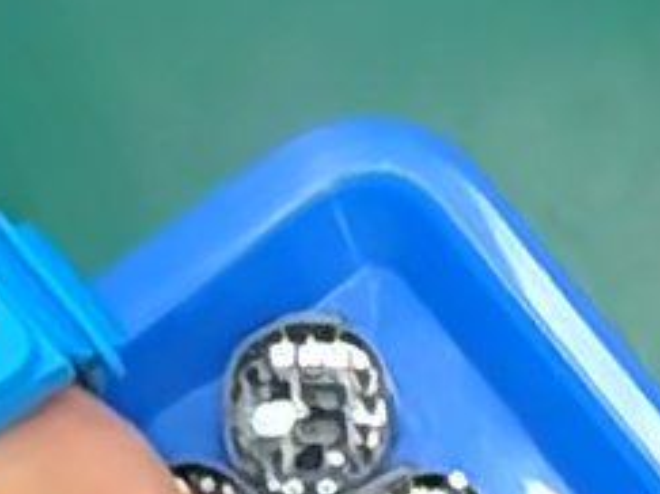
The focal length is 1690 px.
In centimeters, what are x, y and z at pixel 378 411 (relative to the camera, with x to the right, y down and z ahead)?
(0.7, 2.5, 25.7)

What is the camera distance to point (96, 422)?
20.6 centimetres

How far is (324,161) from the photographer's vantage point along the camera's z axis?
251 mm

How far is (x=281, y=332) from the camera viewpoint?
0.851 feet

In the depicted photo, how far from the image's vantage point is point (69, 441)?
20.2cm

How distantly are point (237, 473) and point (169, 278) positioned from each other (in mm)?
31

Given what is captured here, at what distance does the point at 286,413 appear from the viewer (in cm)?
25.7

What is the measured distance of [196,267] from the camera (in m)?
0.252

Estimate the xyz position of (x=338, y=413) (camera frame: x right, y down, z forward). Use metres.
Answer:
(0.001, 0.025, 0.256)

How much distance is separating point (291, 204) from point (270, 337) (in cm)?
2.2

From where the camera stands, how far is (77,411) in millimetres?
205

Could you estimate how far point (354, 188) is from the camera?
0.824ft

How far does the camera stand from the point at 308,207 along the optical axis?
25.1cm

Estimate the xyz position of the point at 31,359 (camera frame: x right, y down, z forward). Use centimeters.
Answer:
(-3.3, 1.2, 19.1)

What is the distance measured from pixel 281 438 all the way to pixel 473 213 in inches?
1.76

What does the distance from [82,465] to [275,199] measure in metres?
0.063

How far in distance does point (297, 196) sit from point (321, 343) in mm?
25
